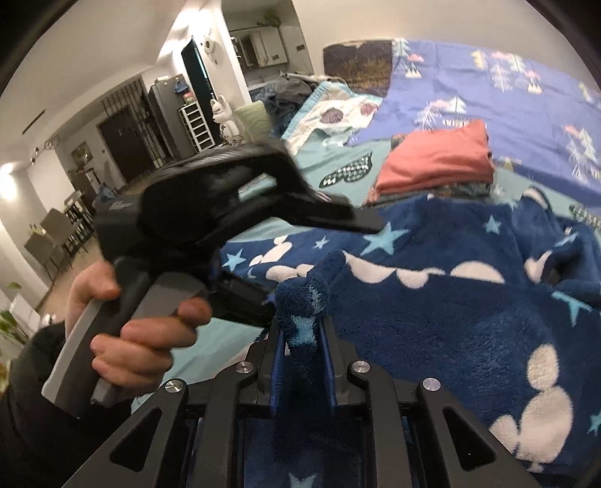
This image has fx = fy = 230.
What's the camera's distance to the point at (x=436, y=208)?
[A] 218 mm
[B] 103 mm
A
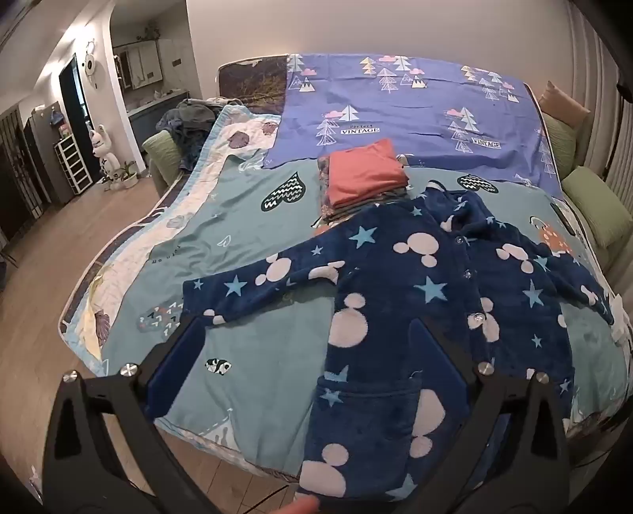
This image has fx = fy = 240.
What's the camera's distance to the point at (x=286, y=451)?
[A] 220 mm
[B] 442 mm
A
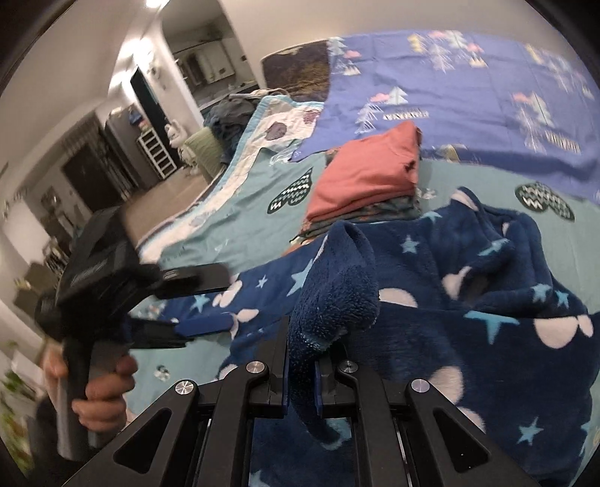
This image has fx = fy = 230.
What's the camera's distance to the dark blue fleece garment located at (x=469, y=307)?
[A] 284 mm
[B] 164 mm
B
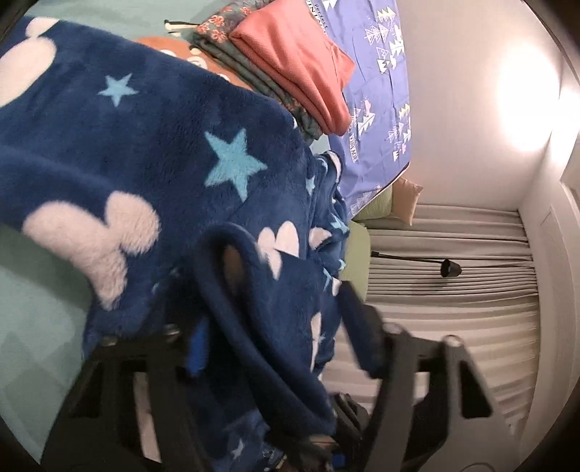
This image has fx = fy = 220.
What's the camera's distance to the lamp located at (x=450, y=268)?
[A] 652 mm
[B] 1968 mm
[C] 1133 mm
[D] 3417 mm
C
